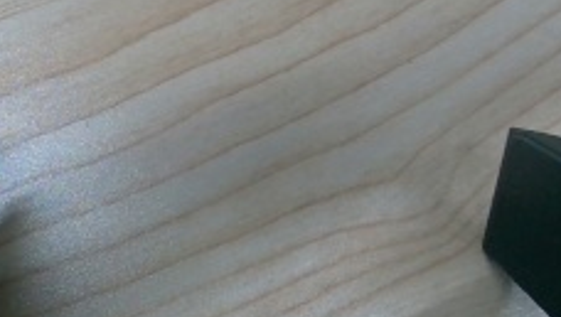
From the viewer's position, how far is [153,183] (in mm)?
119

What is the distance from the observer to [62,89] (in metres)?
0.123

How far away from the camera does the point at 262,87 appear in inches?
5.21

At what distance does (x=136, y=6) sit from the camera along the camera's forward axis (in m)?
0.135

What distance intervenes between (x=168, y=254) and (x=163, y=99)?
0.038 metres

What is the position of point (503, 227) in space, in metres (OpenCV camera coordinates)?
(0.037, 0.012, 0.099)

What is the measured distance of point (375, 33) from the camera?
0.144 meters

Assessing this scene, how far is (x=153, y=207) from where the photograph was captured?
0.384 feet

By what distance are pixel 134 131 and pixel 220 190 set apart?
0.025 meters

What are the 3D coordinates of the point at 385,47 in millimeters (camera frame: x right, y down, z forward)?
(26, -28, 143)

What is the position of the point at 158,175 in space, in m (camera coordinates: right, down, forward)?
(-0.028, 0.004, 0.120)

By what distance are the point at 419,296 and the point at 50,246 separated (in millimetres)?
80

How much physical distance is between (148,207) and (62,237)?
0.020 meters

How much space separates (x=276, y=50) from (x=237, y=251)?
0.173 ft

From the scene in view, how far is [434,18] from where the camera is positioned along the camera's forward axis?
0.149 m

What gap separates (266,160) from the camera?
12.6 centimetres

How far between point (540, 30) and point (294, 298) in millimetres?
98

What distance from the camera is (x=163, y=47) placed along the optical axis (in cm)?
13.2
